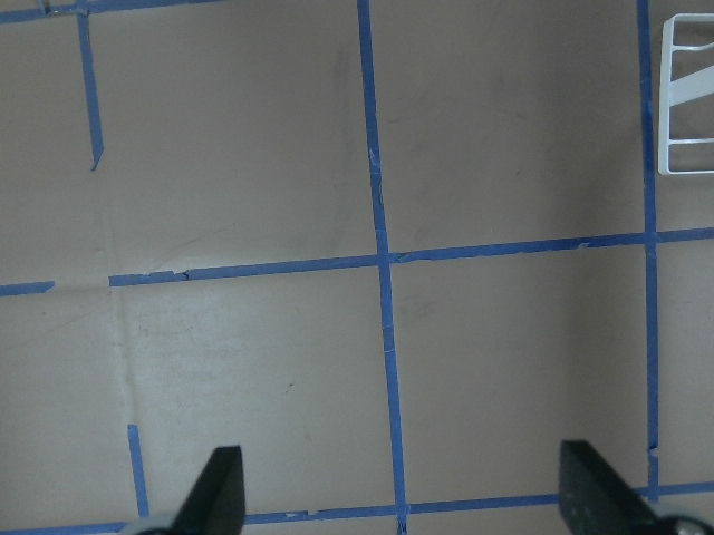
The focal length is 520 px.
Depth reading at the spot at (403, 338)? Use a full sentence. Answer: The spot at (403, 338) has a depth from the camera of 47.1 cm.
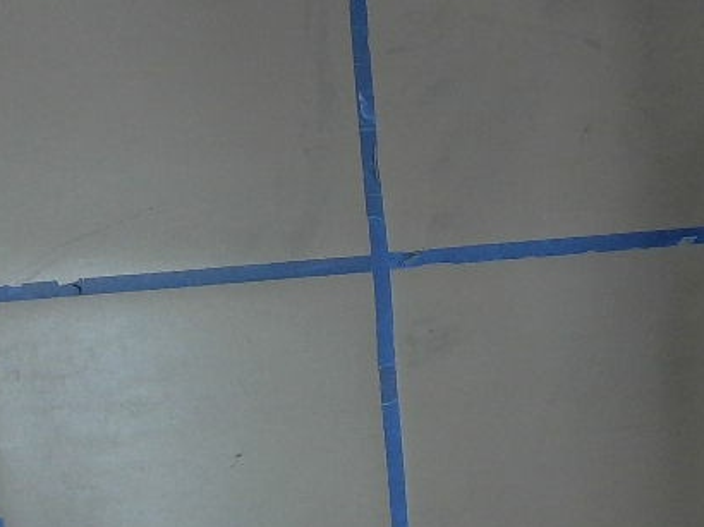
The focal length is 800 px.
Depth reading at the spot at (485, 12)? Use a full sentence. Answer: The spot at (485, 12) has a depth from the camera of 45.2 cm.
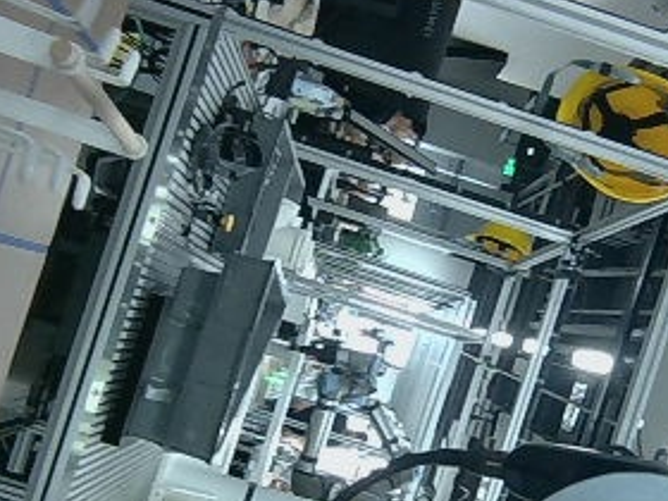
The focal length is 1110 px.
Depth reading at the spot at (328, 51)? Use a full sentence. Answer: The spot at (328, 51) has a depth from the camera of 197.3 cm.
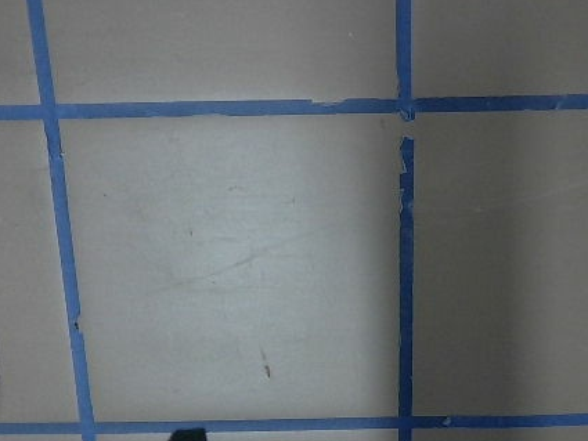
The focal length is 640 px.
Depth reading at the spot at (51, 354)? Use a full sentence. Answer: The spot at (51, 354) has a depth from the camera of 49.4 cm.
